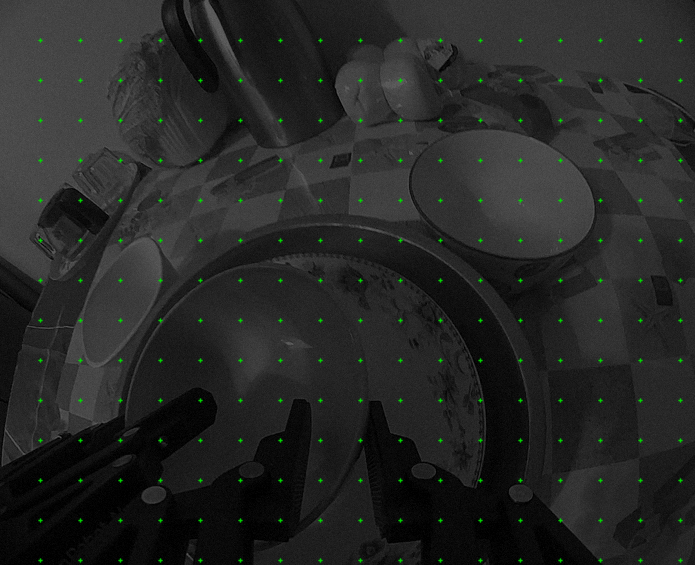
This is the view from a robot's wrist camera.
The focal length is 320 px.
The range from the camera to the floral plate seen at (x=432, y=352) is 15 centimetres.
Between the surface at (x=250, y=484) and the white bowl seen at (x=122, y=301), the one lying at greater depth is the white bowl seen at (x=122, y=301).
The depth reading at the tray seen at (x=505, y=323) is 13 centimetres.
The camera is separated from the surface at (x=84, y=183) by 42 centimetres.
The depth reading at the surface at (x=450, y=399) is 13 centimetres.
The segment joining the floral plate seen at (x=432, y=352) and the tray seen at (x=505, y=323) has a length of 4 centimetres.
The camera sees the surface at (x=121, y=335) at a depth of 25 centimetres.
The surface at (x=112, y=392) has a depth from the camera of 24 centimetres.
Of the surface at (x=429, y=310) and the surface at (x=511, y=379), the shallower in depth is the surface at (x=511, y=379).
